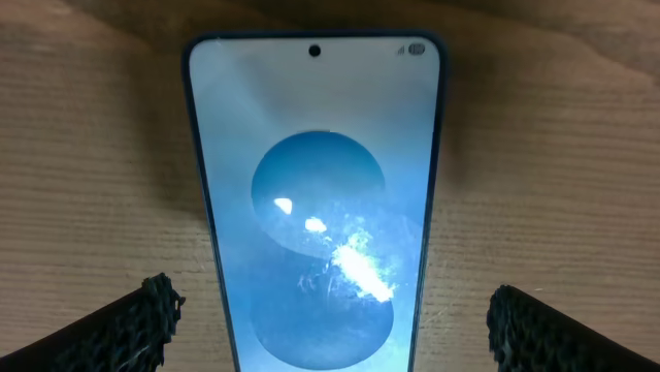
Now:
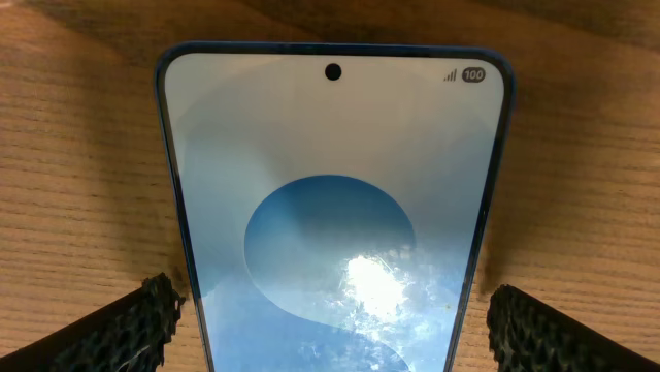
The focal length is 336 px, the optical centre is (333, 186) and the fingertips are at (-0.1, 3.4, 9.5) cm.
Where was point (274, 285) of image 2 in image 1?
[276, 226]
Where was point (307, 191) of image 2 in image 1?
[299, 145]
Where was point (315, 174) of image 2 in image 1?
[304, 130]
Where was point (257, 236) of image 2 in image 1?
[261, 184]
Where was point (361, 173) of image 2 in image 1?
[339, 128]
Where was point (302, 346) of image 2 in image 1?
[301, 279]
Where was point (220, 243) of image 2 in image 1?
[233, 191]
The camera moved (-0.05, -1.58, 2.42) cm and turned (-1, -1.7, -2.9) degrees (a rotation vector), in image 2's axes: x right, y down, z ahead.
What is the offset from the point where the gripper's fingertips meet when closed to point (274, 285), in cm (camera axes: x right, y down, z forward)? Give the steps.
Match in image 1: (276, 226)
Lens distortion: small
Without the rotation = (276, 226) rotated by (1, 1.7, 2.9) degrees = (285, 217)
Shift in y = 217 - 285 = -68 px
Pixels from centre = 217 - 186 = 31 px
Depth = (focal length * move down - pixels from centre * move ahead) / shift = (336 * (-1.58) - 31 * 2.42) / (-68) = (-530.88 - 75.02) / (-68) = -605.9 / (-68) = 8.9 cm
Right of the camera = (x - centre x) * depth / focal length = (274 - 333) * 8.9 / 336 = -1.6 cm
Down from the camera = (y - centre y) * depth / focal length = (285 - 186) * 8.9 / 336 = 2.6 cm
Offset = (right, down, depth) - fingertips = (-1.6, 2.6, 8.9) - (-0.1, 3.4, 9.5) = (-1.5, -0.8, -0.6) cm
Between the fingers? yes
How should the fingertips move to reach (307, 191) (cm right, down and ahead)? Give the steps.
Match in image 1: (299, 145)
Lens distortion: small
Without the rotation = (299, 145) rotated by (1, 1.7, 2.9) degrees = (311, 138)
Shift in y = 138 - 191 = -53 px
Pixels from centre = 138 - 186 = -48 px
Depth = (focal length * move down - pixels from centre * move ahead) / shift = (336 * (-1.58) - (-48) * 2.42) / (-53) = (-530.88 - (-116.16)) / (-53) = -414.72 / (-53) = 7.8 cm
Right of the camera = (x - centre x) * depth / focal length = (307 - 333) * 7.8 / 336 = -0.6 cm
Down from the camera = (y - centre y) * depth / focal length = (191 - 186) * 7.8 / 336 = 0.1 cm
Offset = (right, down, depth) - fingertips = (-0.6, 0.1, 7.8) - (-0.1, 3.4, 9.5) = (-0.5, -3.3, -1.7) cm
Between the fingers? no
